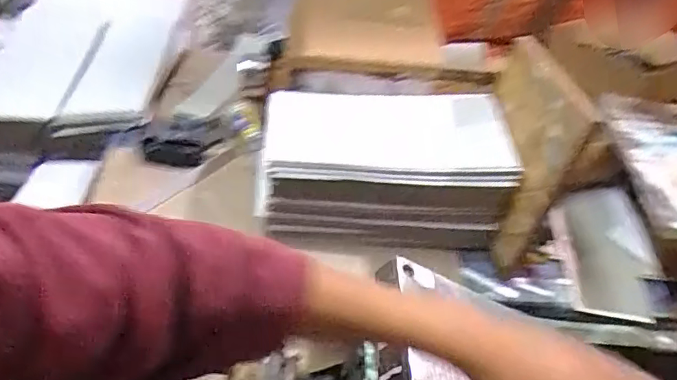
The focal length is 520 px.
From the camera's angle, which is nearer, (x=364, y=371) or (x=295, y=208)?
(x=364, y=371)

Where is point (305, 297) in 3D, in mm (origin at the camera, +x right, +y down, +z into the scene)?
(-24, 77, 368)

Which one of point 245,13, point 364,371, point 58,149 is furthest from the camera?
point 245,13

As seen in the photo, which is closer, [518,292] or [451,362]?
[451,362]

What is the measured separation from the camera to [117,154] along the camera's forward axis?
950mm

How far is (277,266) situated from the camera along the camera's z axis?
1.195 feet

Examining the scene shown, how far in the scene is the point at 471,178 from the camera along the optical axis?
2.528 ft

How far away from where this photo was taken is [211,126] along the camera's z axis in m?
1.013

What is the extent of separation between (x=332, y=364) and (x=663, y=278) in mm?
540

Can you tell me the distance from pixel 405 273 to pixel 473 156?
0.447 meters

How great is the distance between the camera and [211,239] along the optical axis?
36.6 centimetres

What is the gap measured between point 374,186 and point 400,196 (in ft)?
0.149

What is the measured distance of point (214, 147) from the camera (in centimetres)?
97.2

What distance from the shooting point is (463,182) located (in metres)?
0.773

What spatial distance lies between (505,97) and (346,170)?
0.311 m

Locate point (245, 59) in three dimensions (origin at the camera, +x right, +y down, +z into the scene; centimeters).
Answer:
(-20.3, -28.4, 112.3)

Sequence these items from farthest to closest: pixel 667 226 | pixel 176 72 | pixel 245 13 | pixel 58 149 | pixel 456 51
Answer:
pixel 245 13, pixel 456 51, pixel 176 72, pixel 58 149, pixel 667 226

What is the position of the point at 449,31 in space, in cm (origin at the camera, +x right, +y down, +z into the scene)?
(49.0, -70.4, 236.0)

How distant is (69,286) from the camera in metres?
0.279

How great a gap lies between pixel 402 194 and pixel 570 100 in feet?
0.833

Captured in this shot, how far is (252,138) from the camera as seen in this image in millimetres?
959

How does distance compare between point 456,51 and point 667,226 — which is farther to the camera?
point 456,51

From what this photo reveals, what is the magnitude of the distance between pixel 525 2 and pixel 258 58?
6.014ft
